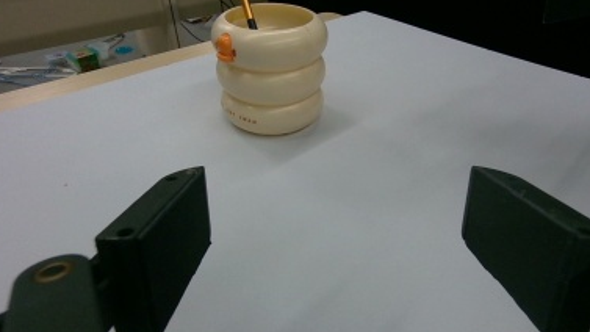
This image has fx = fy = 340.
### Give me the width of the cup at (269, 64), please. No need to be exact.
Roughly 97 mm

### I want to know how far the cup at (269, 64) is from the camera. No need to be exact.
Roughly 275 mm

